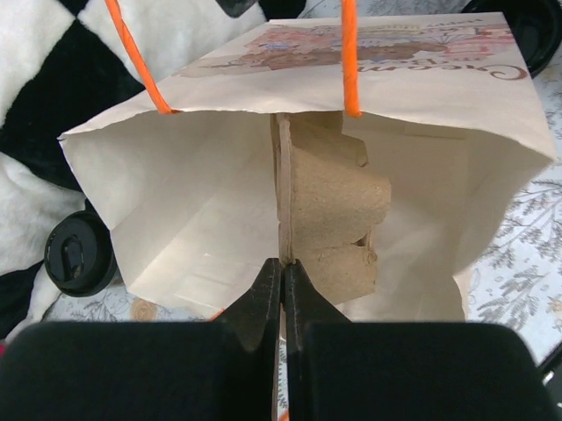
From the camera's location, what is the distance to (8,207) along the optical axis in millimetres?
398

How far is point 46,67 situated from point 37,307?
324 mm

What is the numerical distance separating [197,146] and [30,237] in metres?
0.298

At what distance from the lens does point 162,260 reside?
0.808 feet

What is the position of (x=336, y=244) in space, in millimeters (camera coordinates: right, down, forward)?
(24, 14, 160)

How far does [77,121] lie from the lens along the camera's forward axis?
38.6 centimetres

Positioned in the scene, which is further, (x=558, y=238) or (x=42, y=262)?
(x=42, y=262)

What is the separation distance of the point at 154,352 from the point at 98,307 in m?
0.523

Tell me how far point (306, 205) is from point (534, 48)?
326 millimetres

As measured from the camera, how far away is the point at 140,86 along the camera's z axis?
1.276ft

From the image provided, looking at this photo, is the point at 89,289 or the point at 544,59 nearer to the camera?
the point at 544,59

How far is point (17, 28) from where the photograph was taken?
32.0 cm

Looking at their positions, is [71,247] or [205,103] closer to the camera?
[205,103]

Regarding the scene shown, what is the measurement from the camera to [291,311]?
0.093 metres

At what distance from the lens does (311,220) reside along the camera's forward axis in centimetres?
14.5

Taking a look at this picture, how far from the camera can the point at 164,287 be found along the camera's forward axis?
9.32 inches

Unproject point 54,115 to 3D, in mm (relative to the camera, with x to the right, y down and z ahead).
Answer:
(-219, -92, 369)
